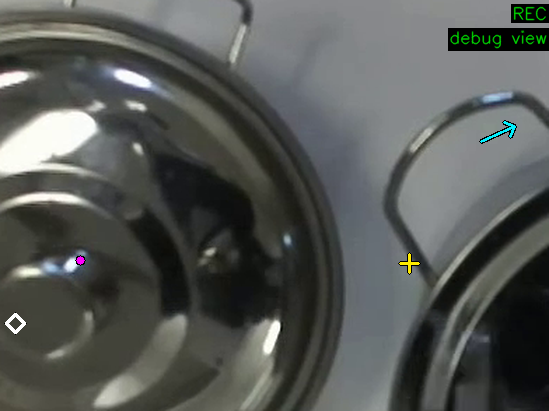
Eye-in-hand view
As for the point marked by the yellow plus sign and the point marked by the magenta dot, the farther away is the point marked by the yellow plus sign.
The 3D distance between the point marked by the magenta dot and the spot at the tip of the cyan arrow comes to 9 centimeters.
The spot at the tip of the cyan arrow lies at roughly 23 centimeters from the camera.
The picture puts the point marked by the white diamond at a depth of 20 centimeters.
